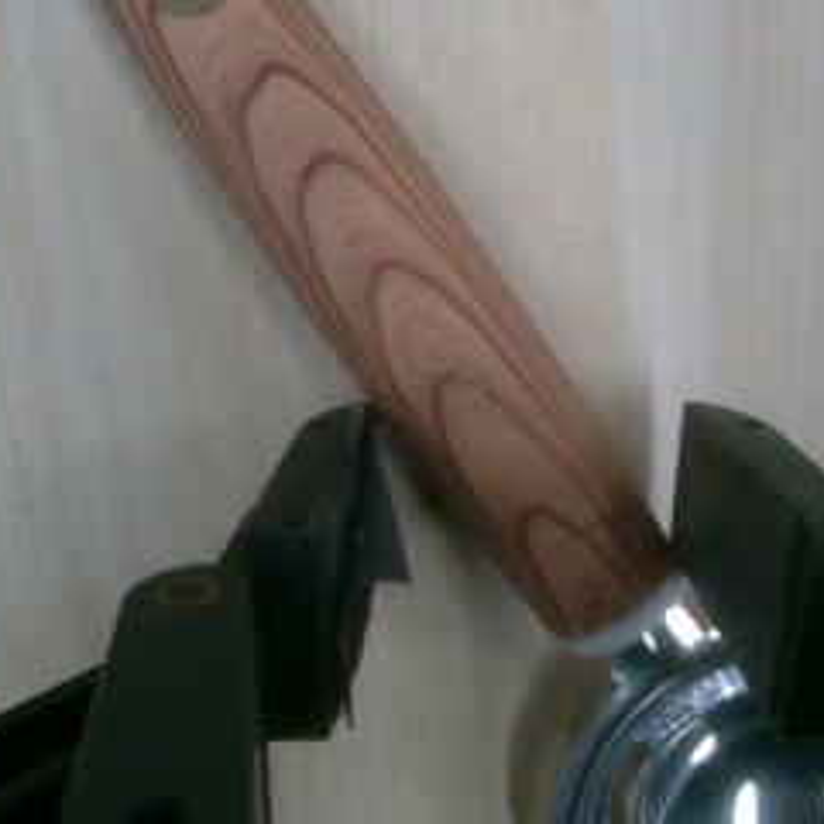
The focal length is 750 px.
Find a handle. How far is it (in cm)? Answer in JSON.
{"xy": [334, 197], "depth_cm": 9.1}
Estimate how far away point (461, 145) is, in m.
0.104
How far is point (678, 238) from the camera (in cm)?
11.1
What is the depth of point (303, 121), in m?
0.090
